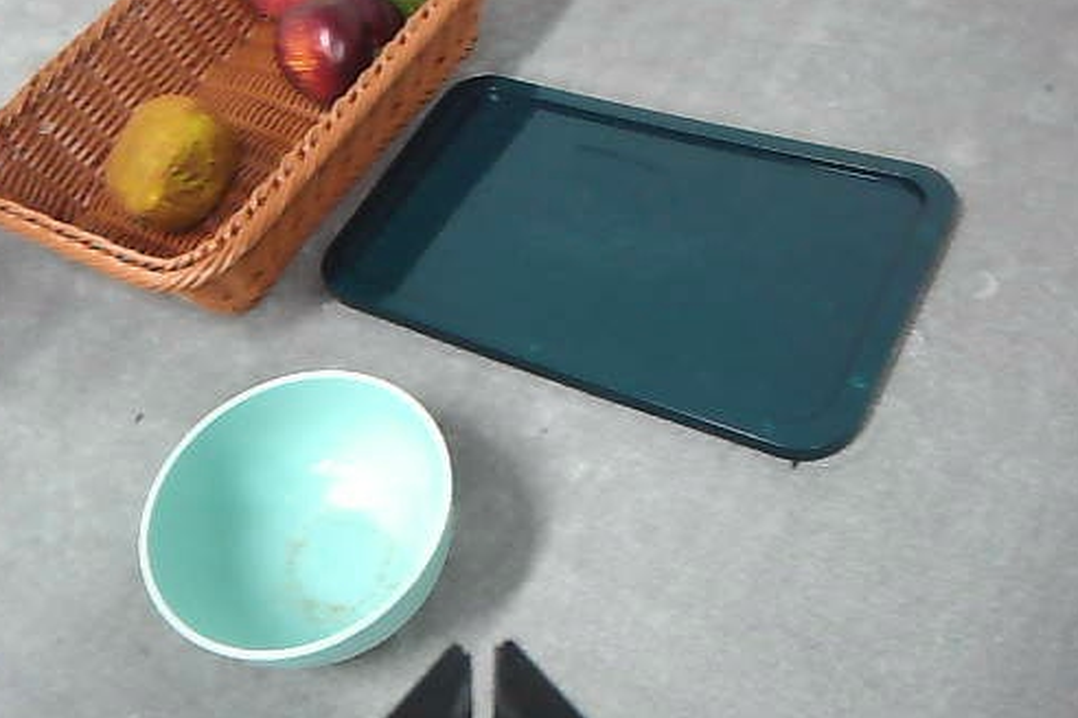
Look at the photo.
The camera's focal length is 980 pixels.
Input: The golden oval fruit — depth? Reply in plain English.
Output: Seen from the camera, the golden oval fruit lies at a depth of 0.481 metres.
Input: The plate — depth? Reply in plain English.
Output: Seen from the camera, the plate lies at a depth of 0.456 metres.
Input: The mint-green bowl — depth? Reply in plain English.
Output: Seen from the camera, the mint-green bowl lies at a depth of 0.422 metres.
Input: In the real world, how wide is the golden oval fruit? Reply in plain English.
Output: For the golden oval fruit, the width is 0.056 metres.
